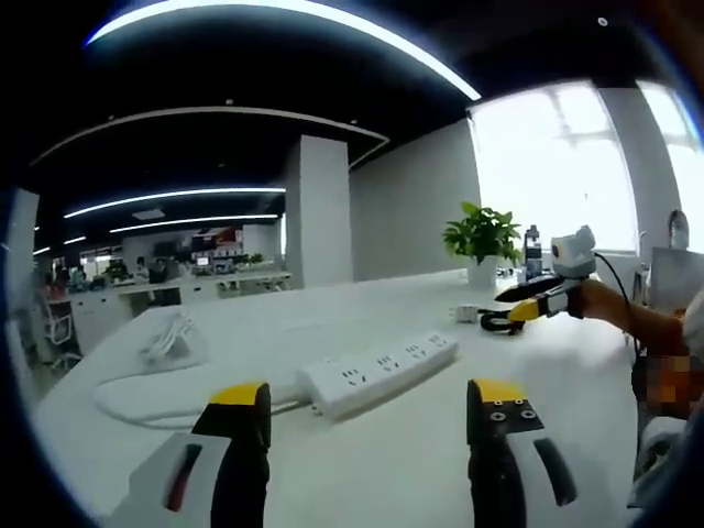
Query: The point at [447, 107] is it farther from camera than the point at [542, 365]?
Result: yes
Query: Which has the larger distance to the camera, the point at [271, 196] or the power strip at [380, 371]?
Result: the point at [271, 196]
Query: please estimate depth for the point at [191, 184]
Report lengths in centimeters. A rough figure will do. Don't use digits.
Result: three hundred forty-three centimetres
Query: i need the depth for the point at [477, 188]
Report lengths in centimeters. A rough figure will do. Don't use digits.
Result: two hundred twenty-two centimetres
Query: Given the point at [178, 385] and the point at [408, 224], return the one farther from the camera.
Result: the point at [408, 224]
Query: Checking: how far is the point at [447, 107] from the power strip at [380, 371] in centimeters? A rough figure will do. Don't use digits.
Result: three hundred twenty-two centimetres
